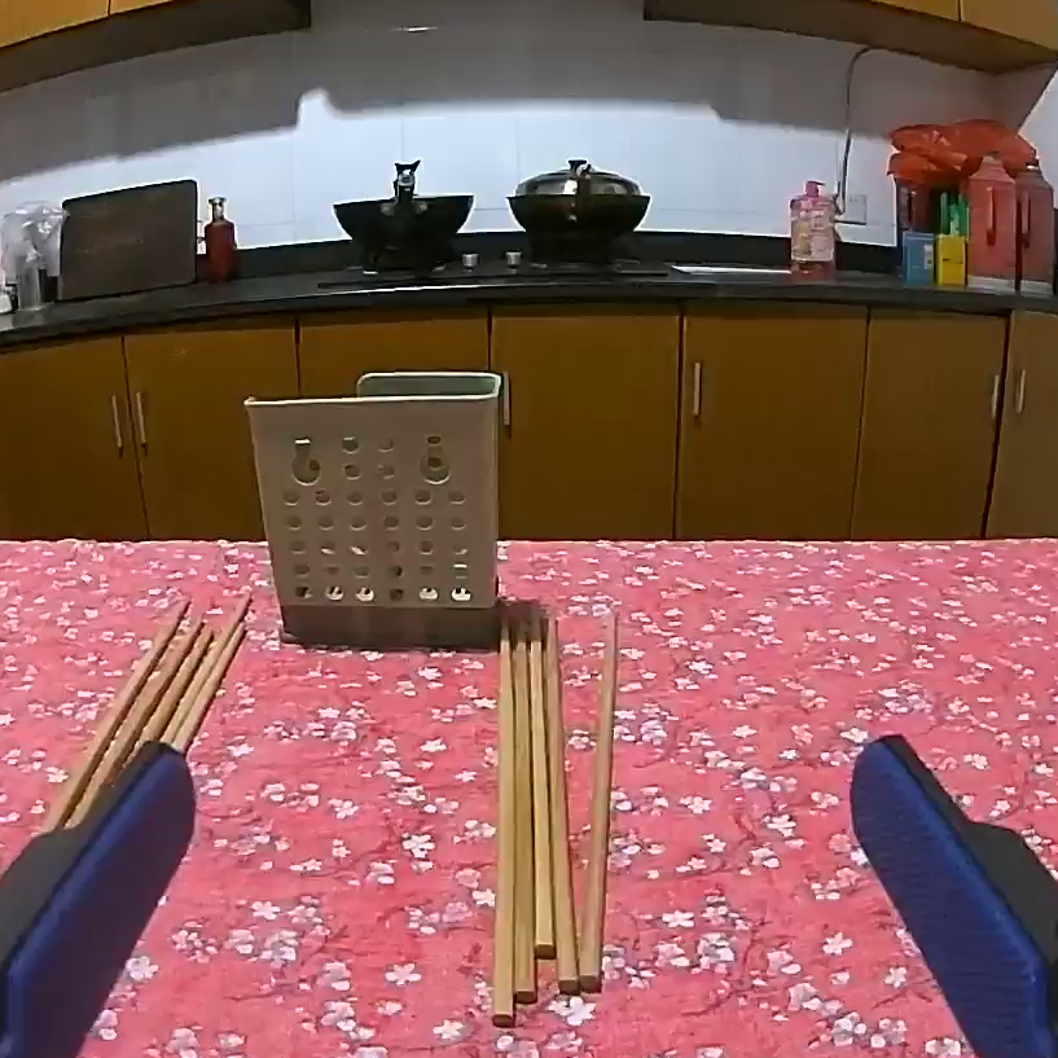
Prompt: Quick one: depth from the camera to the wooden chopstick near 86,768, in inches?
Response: 12.6 inches

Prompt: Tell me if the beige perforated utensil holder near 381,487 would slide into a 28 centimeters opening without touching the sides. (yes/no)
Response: yes

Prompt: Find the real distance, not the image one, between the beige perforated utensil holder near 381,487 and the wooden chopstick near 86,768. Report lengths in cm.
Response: 20.9 centimeters

